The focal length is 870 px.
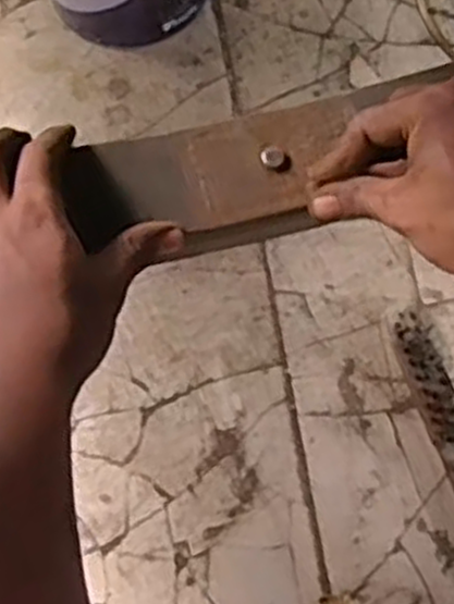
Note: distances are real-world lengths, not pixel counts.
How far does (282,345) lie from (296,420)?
6.0 centimetres

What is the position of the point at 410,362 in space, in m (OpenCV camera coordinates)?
(0.141, 0.046, 0.667)

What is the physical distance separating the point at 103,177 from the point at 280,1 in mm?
392

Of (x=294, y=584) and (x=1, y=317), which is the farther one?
(x=294, y=584)

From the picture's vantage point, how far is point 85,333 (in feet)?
1.268

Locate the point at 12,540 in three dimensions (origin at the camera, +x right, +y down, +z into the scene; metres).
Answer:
(-0.075, 0.083, 0.319)

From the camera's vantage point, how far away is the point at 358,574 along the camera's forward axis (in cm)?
64.1

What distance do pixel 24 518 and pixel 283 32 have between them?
0.556 meters

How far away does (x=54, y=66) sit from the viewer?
2.483 ft

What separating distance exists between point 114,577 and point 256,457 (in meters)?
0.131

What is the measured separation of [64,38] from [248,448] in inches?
15.34

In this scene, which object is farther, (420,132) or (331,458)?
(331,458)

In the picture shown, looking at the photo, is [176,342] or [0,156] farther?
[176,342]

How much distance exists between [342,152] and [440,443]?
29.8cm

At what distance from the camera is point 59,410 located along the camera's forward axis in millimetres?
360

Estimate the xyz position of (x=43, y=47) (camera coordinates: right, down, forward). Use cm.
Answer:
(-16.4, -22.6, 76.0)

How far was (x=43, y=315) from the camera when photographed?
1.218 feet

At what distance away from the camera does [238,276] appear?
71.2 cm

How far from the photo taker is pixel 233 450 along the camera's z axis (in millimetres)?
672

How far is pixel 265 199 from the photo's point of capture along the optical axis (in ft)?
1.525

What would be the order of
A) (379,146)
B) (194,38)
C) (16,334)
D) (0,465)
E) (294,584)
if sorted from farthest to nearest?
(194,38) > (294,584) > (379,146) > (16,334) > (0,465)

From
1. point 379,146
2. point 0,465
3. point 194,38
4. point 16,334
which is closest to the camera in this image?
point 0,465

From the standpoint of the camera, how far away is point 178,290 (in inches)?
27.99
